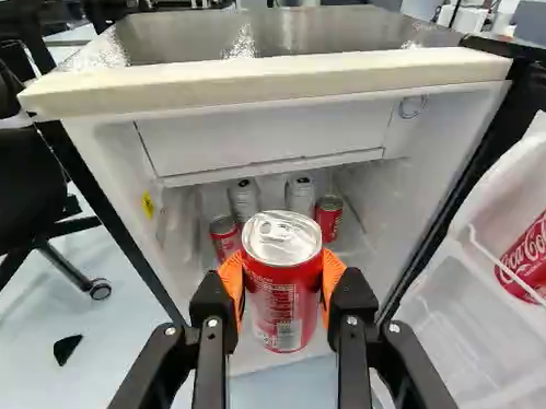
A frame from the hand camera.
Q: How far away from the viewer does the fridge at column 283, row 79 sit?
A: 0.221 m.
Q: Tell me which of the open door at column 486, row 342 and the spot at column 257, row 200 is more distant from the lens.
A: The spot at column 257, row 200.
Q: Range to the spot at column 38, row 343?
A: 0.815 m.
